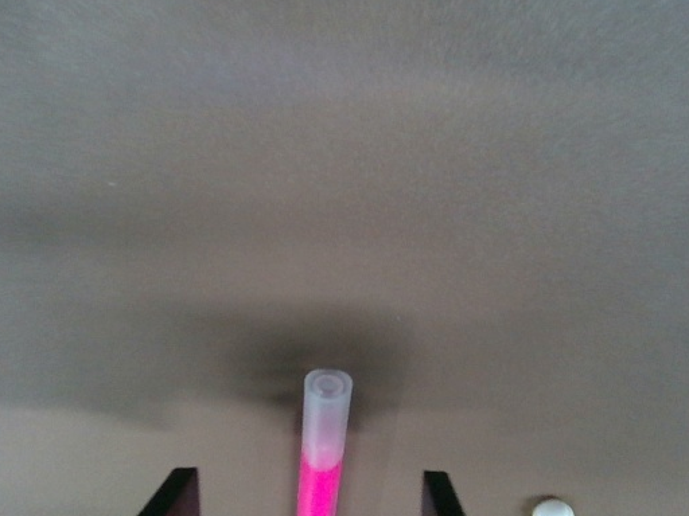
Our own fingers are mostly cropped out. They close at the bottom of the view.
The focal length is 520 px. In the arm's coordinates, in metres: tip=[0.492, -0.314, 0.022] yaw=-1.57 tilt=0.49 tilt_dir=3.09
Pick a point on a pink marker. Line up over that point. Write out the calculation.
Pink marker: pixel (319, 488)
Going straight down, the gripper lands at: (313, 456)
Error right in the picture ≈ 0.001 m
Error up in the picture ≈ -0.018 m
Picture right, in the arm's axes = (cos(yaw), sin(yaw)) = (cos(-1.57), sin(-1.57)) = (0.001, -1.000)
Picture up, in the arm's axes = (-sin(yaw), cos(yaw)) = (1.000, 0.001)
Move = error right × picture right + error up × picture up = 0.001 × (0.001, -1.000) + (-0.018) × (1.000, 0.001) = (-0.018, -0.001) m
Goal = tip + move = (0.492, -0.314) + (-0.018, -0.001) = (0.474, -0.315) m
Distance to move = √((-0.018)² + (-0.001)²) = 0.018 m
Lined up before the move (within 0.02 m)? 0.018 < 0.02, so yes
